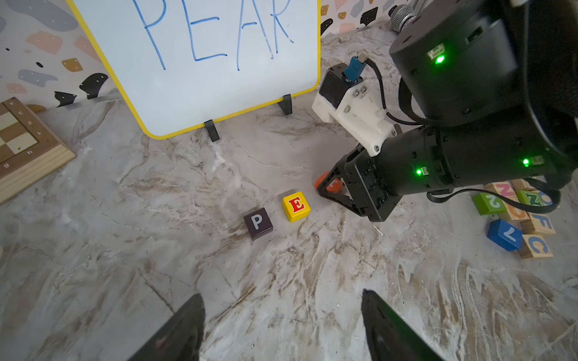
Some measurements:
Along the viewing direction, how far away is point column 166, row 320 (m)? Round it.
0.22 m
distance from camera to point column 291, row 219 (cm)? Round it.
27 cm
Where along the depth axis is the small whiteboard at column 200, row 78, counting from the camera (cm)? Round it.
29 cm
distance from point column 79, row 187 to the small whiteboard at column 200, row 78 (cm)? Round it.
22 cm
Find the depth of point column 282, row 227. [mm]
275 mm
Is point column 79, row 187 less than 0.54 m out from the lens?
yes
